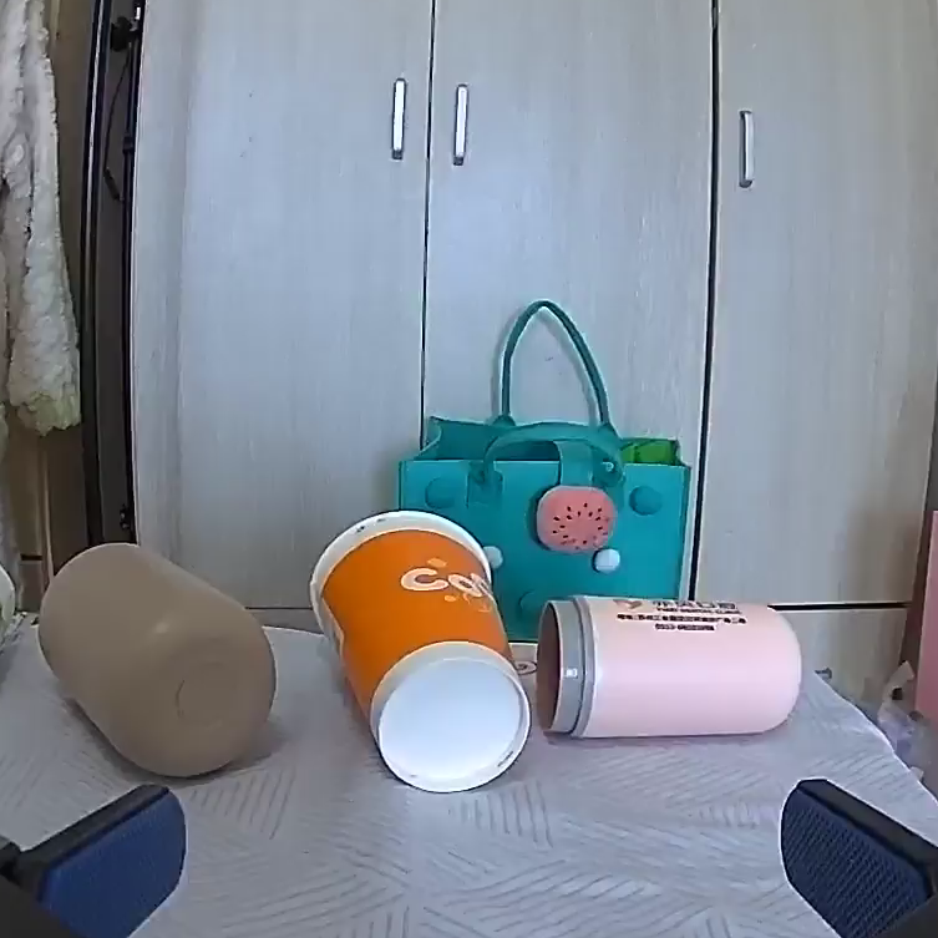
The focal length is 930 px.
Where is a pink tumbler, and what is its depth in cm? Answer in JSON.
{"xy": [624, 667], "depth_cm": 38.2}
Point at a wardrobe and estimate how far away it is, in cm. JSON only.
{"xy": [500, 25], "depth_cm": 96.9}
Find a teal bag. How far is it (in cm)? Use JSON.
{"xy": [576, 508], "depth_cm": 91.3}
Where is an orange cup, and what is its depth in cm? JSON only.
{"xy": [402, 598], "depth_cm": 38.1}
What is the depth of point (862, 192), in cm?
107.2
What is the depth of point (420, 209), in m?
1.026
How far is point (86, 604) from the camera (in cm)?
35.9
